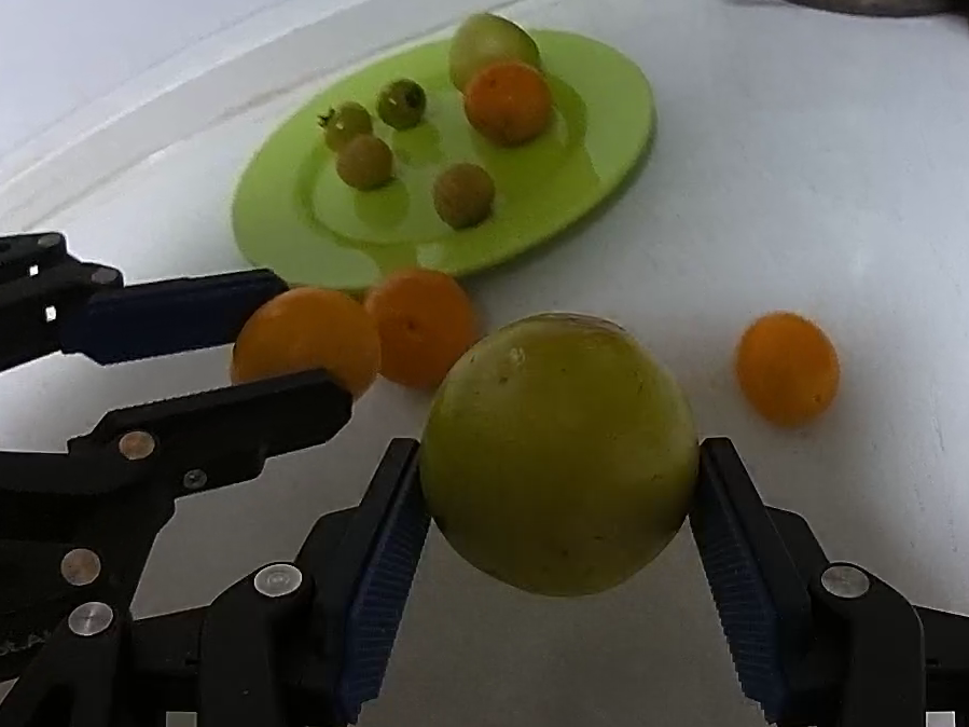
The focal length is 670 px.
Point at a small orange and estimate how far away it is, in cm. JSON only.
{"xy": [786, 361], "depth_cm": 18.4}
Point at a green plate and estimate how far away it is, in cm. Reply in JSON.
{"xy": [301, 225], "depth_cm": 30.2}
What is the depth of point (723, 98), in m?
0.333
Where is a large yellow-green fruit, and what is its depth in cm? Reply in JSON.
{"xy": [558, 458], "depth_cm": 9.2}
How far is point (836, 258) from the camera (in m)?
0.241
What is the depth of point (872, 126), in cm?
29.5
